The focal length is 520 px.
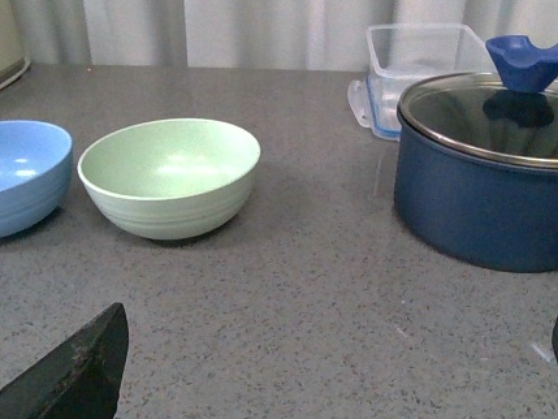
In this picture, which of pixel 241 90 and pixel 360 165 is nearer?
pixel 360 165

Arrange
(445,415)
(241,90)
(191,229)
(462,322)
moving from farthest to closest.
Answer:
(241,90) > (191,229) > (462,322) > (445,415)

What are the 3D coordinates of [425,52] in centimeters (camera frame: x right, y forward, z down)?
(20.7, 72.1, -22.1)

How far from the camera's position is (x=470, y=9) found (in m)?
0.713

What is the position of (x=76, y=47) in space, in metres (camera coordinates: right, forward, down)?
(-0.316, 0.805, -0.253)

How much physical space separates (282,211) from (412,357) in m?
0.175

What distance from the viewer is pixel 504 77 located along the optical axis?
357mm

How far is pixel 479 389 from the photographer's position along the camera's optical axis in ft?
0.897

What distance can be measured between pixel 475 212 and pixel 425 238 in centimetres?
5.1

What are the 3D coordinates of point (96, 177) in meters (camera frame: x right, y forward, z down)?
(-0.138, 0.394, -0.024)

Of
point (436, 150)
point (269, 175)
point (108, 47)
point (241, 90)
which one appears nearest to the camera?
point (436, 150)

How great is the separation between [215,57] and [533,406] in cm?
64.6

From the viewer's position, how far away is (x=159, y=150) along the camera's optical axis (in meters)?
0.450

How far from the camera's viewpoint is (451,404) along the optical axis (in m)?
0.267

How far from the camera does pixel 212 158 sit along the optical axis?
45.2 centimetres

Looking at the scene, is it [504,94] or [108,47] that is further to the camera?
[108,47]

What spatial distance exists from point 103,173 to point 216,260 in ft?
0.382

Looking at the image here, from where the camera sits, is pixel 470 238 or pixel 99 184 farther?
pixel 99 184

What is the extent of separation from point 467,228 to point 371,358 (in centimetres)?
11.9

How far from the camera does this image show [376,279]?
0.354m

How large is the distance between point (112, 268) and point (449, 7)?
22.34 inches

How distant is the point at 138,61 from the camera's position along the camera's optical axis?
786 mm

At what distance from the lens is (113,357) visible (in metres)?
0.093
